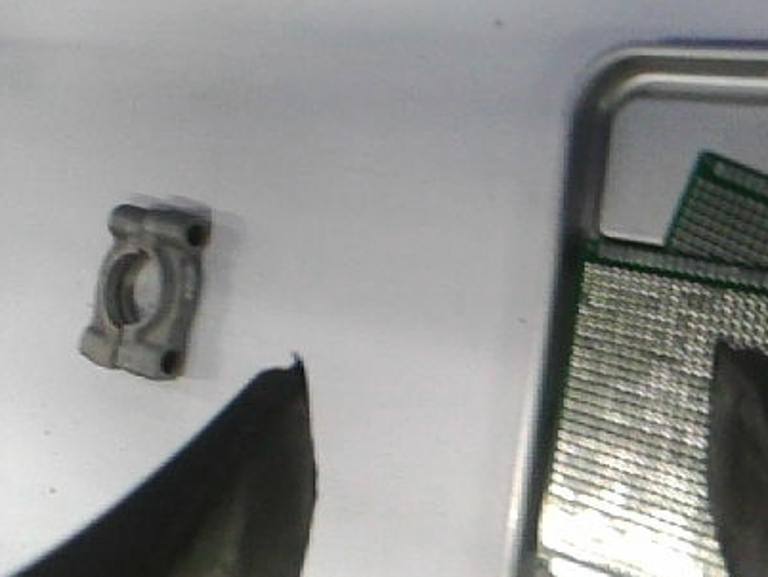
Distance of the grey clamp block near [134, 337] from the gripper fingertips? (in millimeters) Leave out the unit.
217

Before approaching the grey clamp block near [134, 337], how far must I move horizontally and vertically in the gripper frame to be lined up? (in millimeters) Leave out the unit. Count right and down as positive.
[-117, 83]

